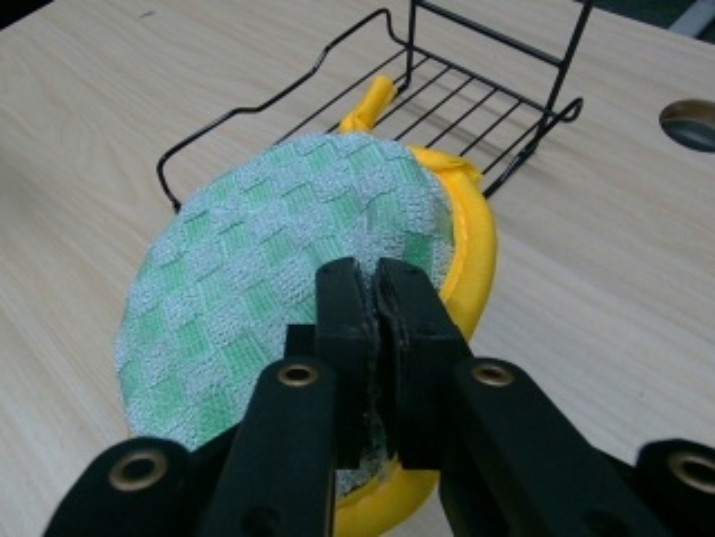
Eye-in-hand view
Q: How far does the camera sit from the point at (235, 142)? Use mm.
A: 343mm
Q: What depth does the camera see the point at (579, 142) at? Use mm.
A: 324mm
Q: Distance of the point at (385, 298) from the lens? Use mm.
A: 92mm
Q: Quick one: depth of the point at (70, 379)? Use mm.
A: 254mm
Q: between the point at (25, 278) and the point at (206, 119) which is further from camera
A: the point at (206, 119)
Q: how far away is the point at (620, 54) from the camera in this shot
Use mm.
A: 368mm
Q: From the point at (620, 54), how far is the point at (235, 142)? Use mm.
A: 288mm
